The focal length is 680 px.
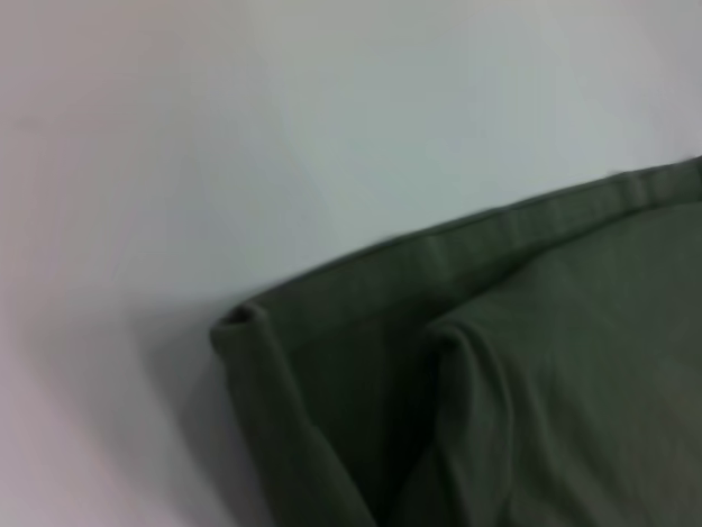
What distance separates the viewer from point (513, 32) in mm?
411

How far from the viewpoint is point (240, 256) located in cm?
21.3

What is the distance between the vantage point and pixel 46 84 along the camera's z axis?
0.19 m

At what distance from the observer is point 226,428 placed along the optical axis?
0.19 meters

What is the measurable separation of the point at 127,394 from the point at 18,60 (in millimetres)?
95

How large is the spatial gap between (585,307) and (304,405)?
144 millimetres

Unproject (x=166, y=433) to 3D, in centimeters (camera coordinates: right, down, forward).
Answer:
(-4.8, 4.4, 17.7)

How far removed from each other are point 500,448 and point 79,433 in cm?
12.3

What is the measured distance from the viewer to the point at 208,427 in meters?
0.18

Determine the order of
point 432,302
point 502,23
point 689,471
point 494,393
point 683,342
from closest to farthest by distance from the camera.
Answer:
1. point 494,393
2. point 432,302
3. point 689,471
4. point 683,342
5. point 502,23

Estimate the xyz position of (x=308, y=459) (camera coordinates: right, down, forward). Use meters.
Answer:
(-0.012, 0.057, 0.200)

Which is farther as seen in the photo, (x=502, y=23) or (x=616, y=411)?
(x=502, y=23)

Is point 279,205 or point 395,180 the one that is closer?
point 279,205

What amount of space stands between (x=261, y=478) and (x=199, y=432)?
0.88 inches

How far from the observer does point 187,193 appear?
0.21 meters

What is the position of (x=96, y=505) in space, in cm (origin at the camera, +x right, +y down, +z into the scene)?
(-5.9, 5.6, 16.0)

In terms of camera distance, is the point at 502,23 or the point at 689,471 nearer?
the point at 689,471

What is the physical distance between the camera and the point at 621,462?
0.900 ft

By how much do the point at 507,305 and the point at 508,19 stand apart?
22.8cm

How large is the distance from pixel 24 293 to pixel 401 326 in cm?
12.7

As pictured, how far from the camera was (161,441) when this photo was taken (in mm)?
176

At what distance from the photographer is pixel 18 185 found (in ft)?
0.57

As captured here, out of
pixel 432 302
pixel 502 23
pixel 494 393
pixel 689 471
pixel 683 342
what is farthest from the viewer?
pixel 502 23
